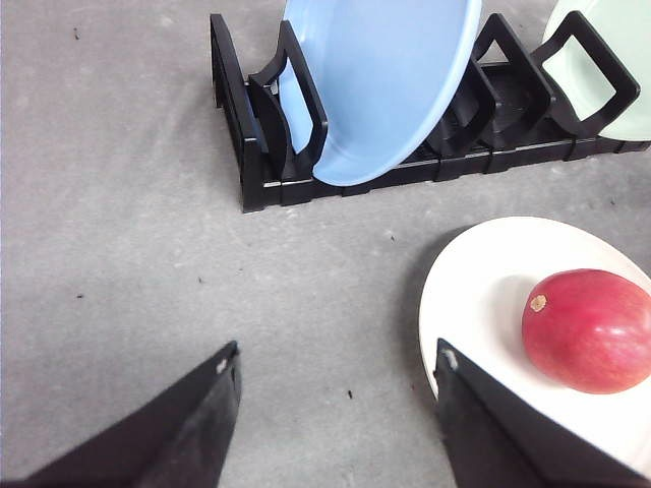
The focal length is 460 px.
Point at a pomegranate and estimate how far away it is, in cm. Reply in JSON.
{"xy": [590, 329], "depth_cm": 26.3}
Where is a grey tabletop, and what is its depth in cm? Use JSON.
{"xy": [123, 255], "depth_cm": 31.4}
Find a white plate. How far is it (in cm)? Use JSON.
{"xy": [488, 276], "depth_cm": 35.2}
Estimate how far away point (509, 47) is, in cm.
39.9
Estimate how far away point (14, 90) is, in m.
0.36
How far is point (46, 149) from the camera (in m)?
0.34
